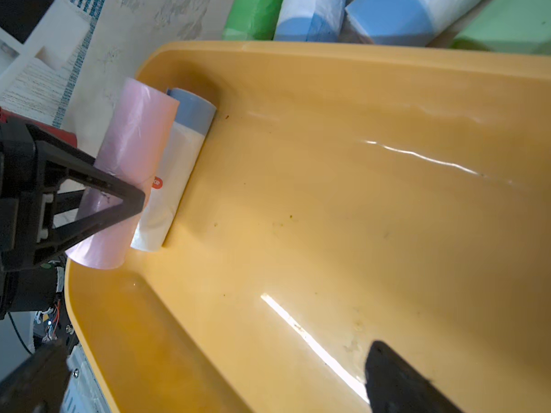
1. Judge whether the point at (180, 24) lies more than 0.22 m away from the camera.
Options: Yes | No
Yes
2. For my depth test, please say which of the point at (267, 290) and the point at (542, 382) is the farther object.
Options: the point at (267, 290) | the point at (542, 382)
the point at (267, 290)
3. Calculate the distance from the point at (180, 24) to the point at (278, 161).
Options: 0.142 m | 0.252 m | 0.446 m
0.252 m
